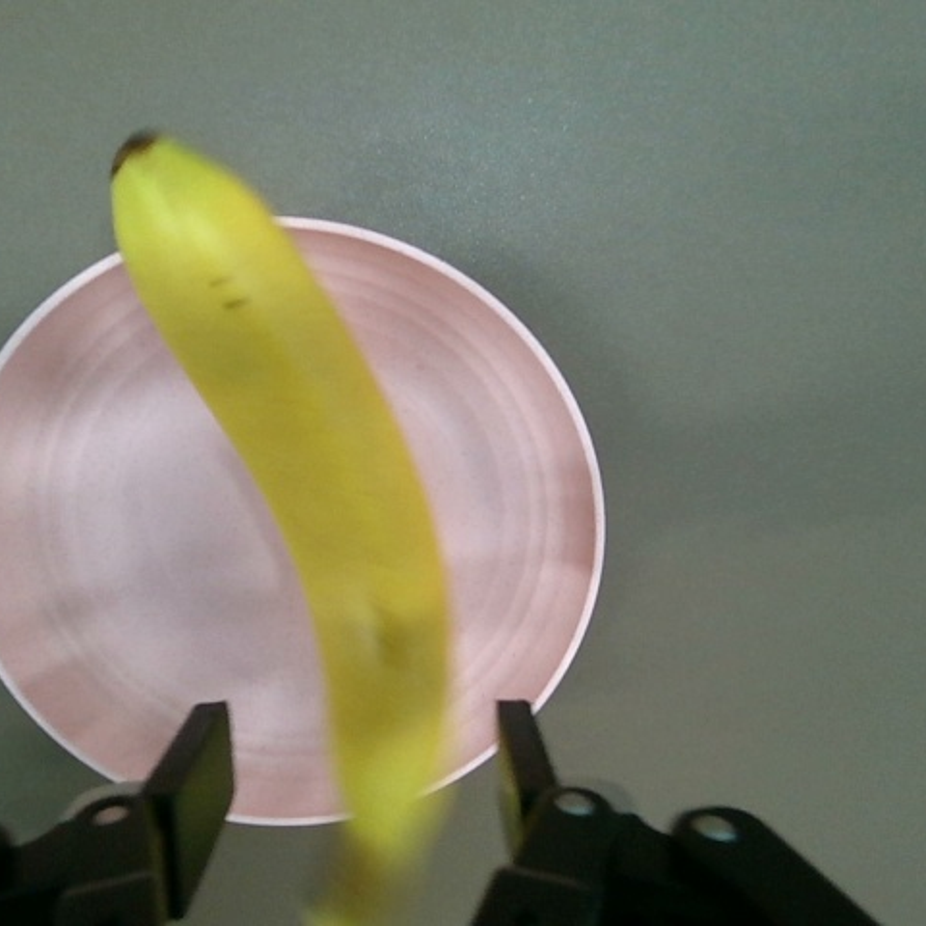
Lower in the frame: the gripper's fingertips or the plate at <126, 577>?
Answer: the gripper's fingertips
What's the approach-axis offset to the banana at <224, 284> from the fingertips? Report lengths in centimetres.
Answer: 2.4
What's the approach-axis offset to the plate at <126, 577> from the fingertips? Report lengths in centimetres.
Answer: 8.4
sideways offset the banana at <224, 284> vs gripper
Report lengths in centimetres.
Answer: left: 3.3
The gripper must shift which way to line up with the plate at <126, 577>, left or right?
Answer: left
